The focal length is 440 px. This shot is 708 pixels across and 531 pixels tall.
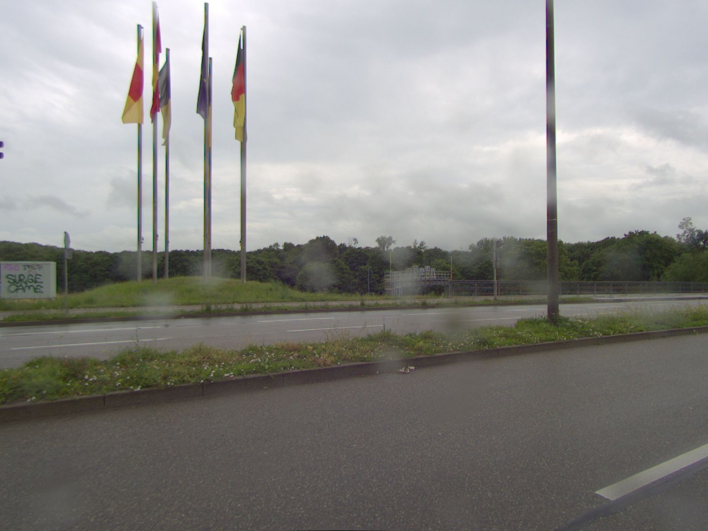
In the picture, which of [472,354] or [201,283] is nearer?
[472,354]

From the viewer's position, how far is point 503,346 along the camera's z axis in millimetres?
7699

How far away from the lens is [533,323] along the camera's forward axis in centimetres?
905

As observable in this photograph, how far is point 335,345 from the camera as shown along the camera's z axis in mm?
6615

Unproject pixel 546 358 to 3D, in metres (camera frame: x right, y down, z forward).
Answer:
(3.15, 1.46, 7.21)

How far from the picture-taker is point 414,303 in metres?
22.4

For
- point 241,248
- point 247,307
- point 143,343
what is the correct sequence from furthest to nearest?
1. point 241,248
2. point 247,307
3. point 143,343

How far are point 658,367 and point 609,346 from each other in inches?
66.4

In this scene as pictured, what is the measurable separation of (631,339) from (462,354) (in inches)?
180

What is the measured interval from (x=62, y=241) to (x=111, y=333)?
743 centimetres

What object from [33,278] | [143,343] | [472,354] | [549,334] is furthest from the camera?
[33,278]

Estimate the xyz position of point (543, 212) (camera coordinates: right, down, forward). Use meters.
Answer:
(4.20, -1.13, 9.81)

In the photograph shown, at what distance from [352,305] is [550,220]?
12054mm

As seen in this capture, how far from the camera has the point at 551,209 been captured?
9.76m

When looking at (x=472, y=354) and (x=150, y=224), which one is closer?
(x=472, y=354)

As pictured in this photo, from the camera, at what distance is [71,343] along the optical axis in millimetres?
8546

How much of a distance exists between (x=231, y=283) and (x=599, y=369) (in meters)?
26.5

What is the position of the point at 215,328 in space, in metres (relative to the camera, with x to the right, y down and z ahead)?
(-3.60, 1.59, 11.20)

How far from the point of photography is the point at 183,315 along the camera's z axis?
1695 cm

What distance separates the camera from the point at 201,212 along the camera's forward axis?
1177 inches

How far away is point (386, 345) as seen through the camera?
272 inches

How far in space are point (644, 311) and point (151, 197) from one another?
28.8 meters

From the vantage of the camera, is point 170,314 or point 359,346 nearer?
point 359,346
